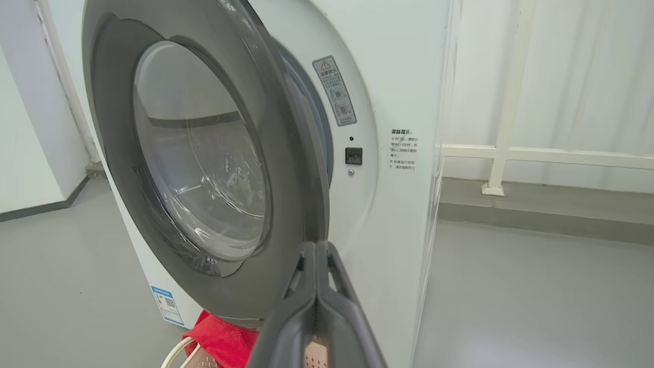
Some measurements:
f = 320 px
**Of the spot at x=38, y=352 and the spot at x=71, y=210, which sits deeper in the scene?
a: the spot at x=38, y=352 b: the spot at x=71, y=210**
b

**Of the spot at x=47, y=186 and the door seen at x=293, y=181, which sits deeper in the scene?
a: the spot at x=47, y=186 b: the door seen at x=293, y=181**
a

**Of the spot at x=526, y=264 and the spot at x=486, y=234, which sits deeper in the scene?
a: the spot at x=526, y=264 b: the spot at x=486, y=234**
b

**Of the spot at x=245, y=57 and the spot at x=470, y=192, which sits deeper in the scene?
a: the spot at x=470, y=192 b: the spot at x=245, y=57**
a

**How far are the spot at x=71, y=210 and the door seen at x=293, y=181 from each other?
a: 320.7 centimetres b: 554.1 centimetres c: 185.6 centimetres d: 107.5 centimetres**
c

